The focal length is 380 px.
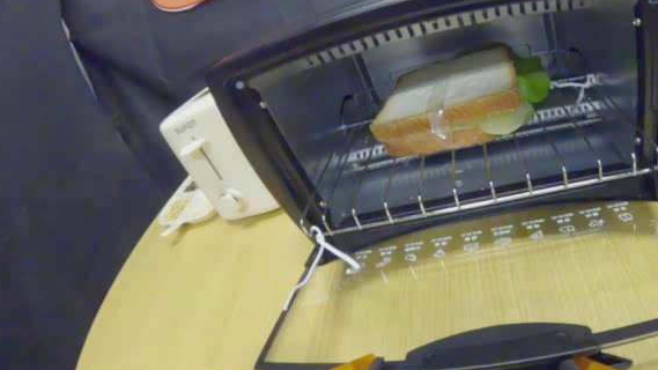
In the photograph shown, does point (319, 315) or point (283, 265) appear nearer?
point (319, 315)

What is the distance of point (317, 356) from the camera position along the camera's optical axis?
228mm

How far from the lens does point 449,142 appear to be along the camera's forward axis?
0.237 meters

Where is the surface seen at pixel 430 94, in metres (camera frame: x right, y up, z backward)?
(0.071, 0.078, -0.267)

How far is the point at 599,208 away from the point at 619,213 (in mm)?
16

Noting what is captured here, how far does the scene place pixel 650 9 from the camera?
0.418 ft

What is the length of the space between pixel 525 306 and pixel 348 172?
193mm

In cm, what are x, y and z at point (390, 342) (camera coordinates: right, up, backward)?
(3.2, -10.9, -21.1)

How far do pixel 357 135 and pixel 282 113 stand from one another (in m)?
0.120

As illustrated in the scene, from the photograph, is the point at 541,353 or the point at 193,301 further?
the point at 193,301

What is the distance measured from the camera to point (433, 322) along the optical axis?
209 millimetres

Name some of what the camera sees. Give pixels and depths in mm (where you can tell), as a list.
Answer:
- wire rack (475, 178)
- sandwich (448, 100): 245 mm
- toaster oven door (520, 282): 201 mm
- door handle (498, 350): 127 mm
- white pop-up toaster (215, 155): 395 mm

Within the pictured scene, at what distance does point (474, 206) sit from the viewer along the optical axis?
236 millimetres

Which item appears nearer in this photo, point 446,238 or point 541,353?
point 541,353

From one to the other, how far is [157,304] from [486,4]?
446 millimetres

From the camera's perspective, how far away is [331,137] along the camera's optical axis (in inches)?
13.07

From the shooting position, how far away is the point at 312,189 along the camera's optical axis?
0.936 feet

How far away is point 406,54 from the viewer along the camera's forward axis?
38.2 centimetres
